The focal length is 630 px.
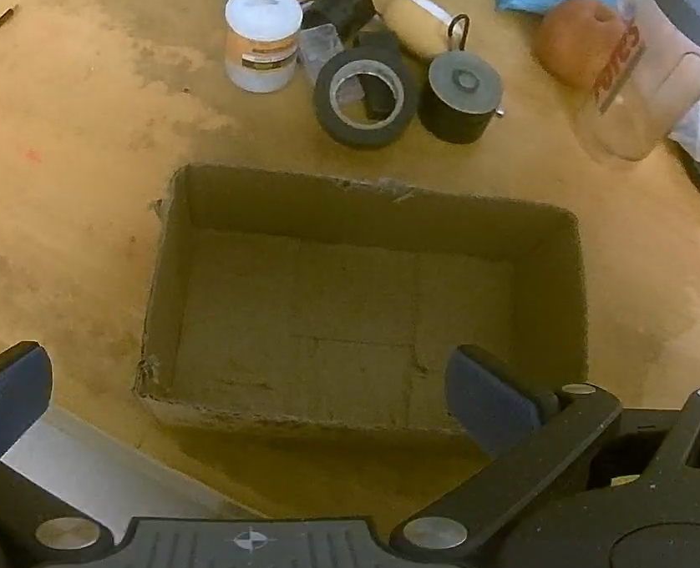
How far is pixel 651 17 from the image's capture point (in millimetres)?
358

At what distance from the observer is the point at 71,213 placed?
37.6 cm

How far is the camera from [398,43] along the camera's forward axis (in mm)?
448

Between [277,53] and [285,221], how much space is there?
0.125m

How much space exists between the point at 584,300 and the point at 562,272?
0.032 metres

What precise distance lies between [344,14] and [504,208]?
205 millimetres

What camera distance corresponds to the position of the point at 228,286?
372 millimetres

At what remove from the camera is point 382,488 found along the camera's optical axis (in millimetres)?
349

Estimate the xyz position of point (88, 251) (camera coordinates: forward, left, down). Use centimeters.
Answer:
(36.8, 16.4, -1.9)

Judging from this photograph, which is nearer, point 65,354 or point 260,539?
point 260,539

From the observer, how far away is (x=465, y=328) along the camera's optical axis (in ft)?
1.280

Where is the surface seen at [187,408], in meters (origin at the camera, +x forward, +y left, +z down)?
(0.275, 0.073, 0.058)

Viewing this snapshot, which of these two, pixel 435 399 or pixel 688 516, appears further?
pixel 435 399

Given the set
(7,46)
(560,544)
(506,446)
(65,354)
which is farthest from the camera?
(7,46)

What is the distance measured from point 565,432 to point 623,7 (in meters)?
0.568

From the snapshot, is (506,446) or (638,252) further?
(638,252)

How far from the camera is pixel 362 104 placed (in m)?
0.448

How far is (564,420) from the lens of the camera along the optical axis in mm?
94

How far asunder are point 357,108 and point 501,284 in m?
0.165

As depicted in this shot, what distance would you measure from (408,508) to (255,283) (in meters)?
0.164

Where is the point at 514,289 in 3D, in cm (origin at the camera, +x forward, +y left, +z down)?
(40.6, -11.0, 0.5)

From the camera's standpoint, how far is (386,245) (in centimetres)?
39.6

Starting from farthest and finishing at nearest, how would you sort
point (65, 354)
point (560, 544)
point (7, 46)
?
point (7, 46)
point (65, 354)
point (560, 544)
